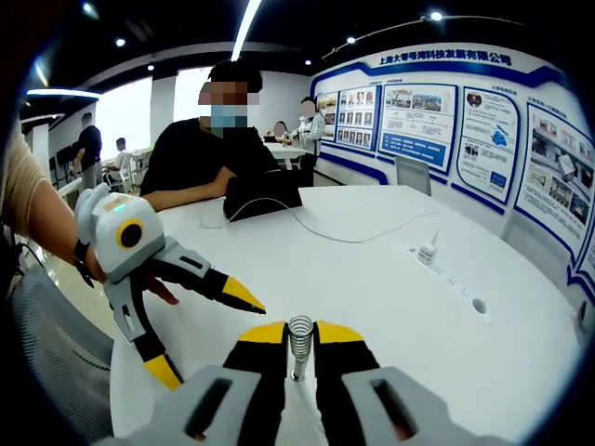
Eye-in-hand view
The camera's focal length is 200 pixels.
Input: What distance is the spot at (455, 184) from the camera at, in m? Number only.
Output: 1.57
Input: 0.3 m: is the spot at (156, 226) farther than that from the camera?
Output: No.
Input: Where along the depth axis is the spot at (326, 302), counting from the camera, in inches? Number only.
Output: 11
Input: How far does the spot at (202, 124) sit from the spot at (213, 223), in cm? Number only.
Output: 37
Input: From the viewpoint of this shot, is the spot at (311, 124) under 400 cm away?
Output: Yes.
